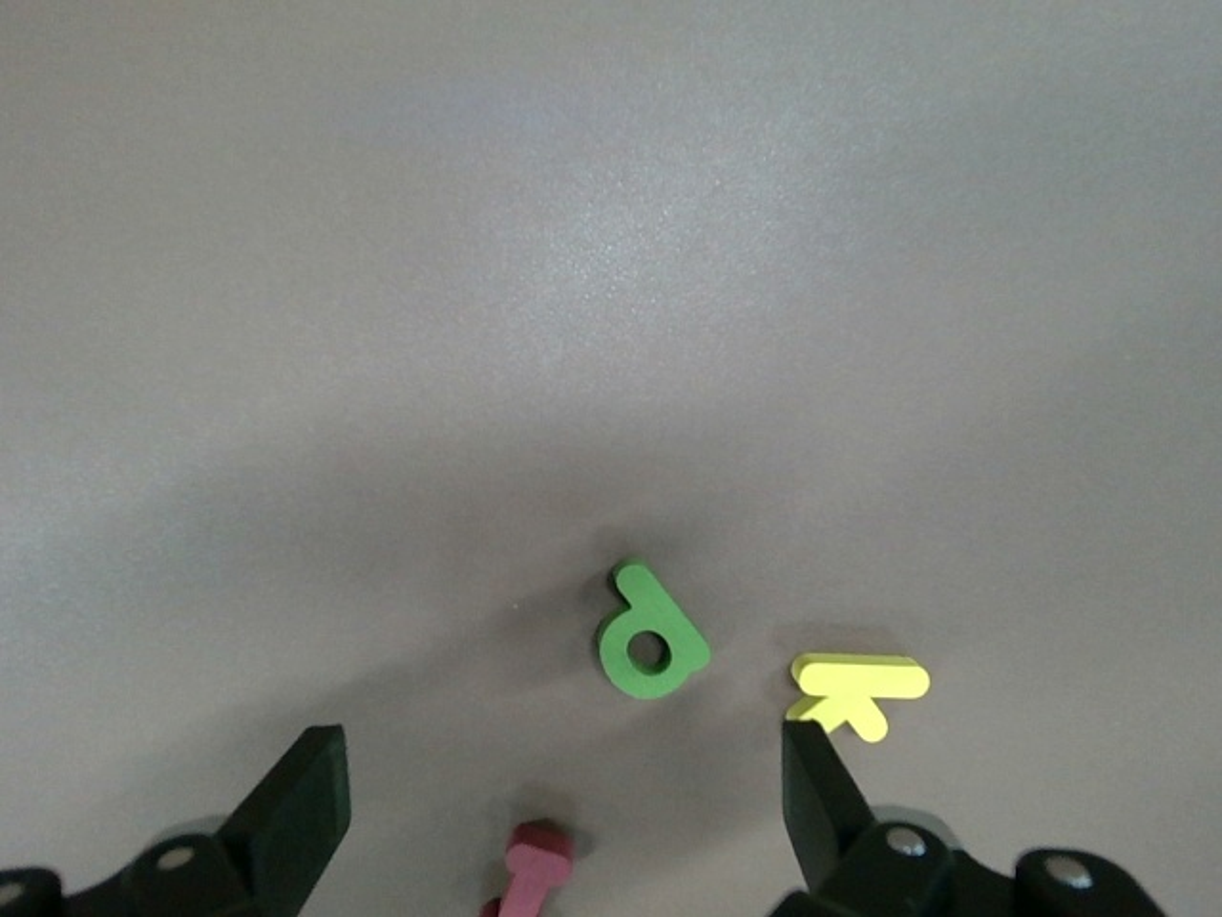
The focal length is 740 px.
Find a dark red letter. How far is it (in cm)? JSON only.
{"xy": [531, 862], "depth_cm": 18.2}
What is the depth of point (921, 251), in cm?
17.5
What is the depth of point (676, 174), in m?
0.170
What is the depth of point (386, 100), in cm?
16.4
